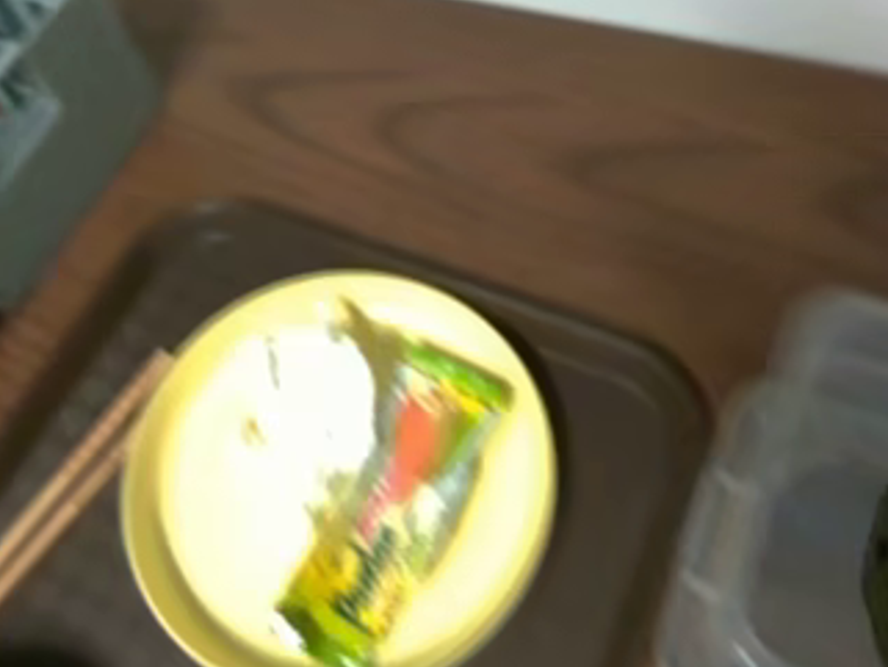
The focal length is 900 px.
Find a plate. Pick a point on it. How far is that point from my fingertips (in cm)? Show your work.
Where the fingertips would meet: pixel (402, 572), depth ≈ 9.5 cm
Plate: pixel (219, 527), depth ≈ 38.6 cm
Ahead = object depth − fingertip depth = 38.6 − 9.5 = 29.1 cm
Right of the fingertips ≈ -7.9 cm
Down from the fingertips ≈ 8.8 cm
Straight-line distance = √(ahead² + right² + down²) = √(29.1² + (-7.9)² + 8.8²) = 31.4 cm
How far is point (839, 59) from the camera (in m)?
0.48
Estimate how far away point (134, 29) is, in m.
0.58
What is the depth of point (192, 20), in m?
0.58
